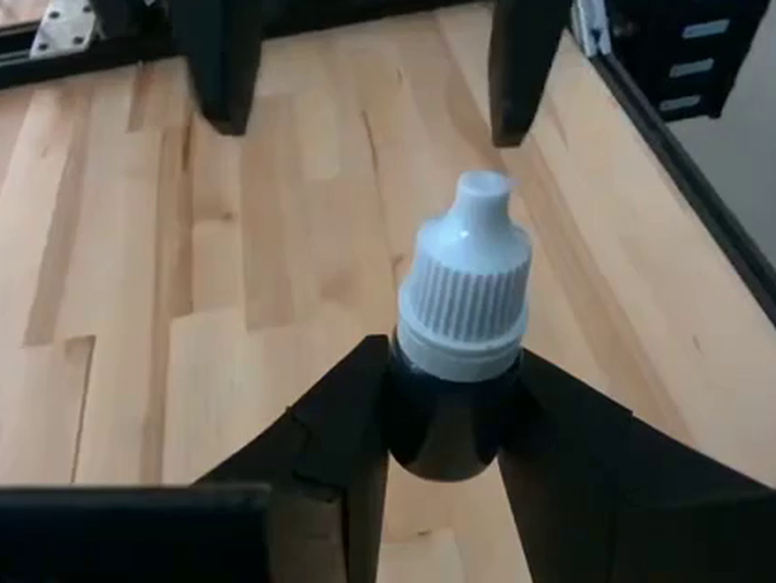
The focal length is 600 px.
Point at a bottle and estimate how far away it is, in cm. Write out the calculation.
Pixel: (461, 296)
Edges: (397, 316), (522, 334)
Apparent size = sqrt((522 - 397)^2 + (334 - 316)^2) = 126 px
Real size: about 1.6 cm
Distance = focal length * real size / apparent size = 600 * 1.6 / 126 = 7.6 cm
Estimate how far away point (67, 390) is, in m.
0.324
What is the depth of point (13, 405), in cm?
32.2
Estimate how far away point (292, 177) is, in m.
0.415
